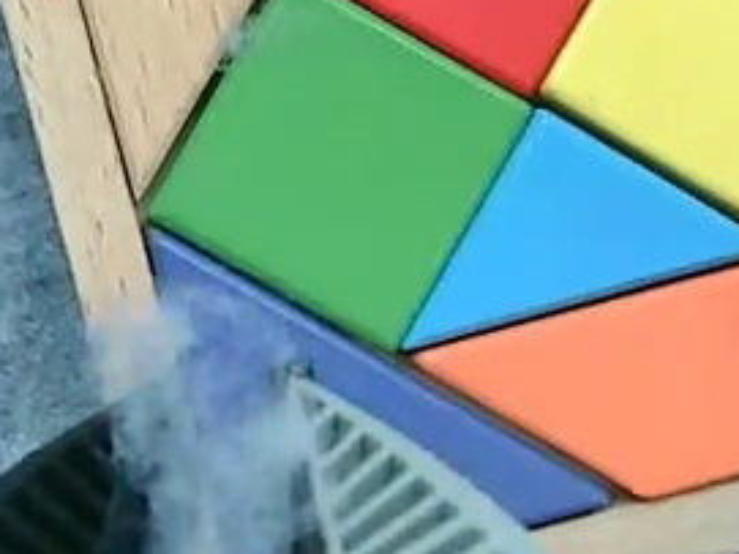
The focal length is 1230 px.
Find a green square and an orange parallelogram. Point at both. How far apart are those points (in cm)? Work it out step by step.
Green square: pixel (336, 156), depth ≈ 15.0 cm
Orange parallelogram: pixel (718, 375), depth ≈ 15.2 cm
Difference across the image ≈ 5.4 cm
Depth difference = 15.2 - 15.0 = 0.2 cm
Distance = √(difference across the image² + depth difference²) = √(5.4² + 0.2²) = 5.4 cm
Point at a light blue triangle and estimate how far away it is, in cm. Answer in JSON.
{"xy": [582, 230], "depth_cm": 15.1}
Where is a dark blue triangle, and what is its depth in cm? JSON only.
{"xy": [404, 405], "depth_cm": 15.2}
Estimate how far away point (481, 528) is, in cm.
10.5
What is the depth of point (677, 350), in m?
0.15
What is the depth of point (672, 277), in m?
0.15
